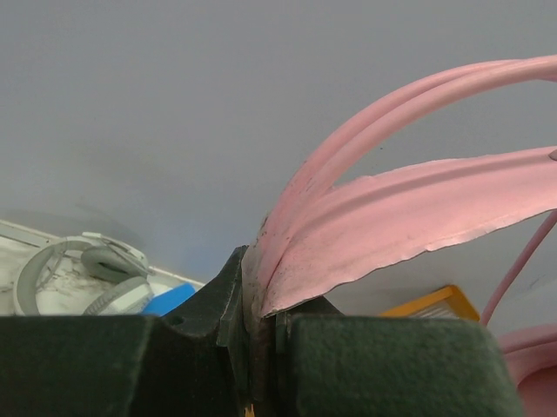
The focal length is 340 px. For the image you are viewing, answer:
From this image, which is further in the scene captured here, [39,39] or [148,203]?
[148,203]

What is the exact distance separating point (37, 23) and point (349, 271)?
1.624ft

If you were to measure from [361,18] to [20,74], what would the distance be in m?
0.44

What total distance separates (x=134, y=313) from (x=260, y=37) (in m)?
0.48

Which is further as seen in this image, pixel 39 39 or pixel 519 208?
pixel 39 39

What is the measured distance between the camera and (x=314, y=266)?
0.09 meters

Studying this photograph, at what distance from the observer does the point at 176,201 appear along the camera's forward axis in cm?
59.8

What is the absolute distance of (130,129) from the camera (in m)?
0.49

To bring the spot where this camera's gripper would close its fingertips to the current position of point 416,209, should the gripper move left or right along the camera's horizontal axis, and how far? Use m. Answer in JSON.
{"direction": "right", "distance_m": 0.044}

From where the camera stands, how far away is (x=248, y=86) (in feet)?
1.46

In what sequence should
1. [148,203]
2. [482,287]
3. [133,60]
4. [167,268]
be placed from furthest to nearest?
[482,287] → [167,268] → [148,203] → [133,60]

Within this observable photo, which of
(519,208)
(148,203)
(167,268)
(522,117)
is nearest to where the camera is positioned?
(519,208)

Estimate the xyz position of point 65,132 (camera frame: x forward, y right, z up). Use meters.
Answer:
(0.501, -0.320, 0.119)

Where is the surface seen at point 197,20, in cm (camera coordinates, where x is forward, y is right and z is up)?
(39.0, -9.6, 22.2)

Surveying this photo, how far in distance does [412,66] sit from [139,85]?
0.35 metres

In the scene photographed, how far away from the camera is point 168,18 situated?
389 millimetres

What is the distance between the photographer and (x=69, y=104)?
469 millimetres

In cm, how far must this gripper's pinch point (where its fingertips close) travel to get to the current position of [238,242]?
53.1

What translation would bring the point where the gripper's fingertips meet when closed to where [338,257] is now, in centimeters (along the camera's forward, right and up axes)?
(-5.8, 2.2, 0.7)

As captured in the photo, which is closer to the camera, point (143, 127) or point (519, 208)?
point (519, 208)

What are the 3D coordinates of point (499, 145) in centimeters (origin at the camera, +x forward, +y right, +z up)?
(50.1, 32.5, 10.0)

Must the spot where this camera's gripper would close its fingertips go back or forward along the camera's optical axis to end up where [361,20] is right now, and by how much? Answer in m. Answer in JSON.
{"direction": "forward", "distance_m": 0.237}

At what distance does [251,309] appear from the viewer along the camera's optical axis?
90mm

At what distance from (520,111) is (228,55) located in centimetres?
39.8

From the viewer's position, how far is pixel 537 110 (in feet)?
1.51

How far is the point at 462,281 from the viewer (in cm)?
78.8

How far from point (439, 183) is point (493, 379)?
0.07 m
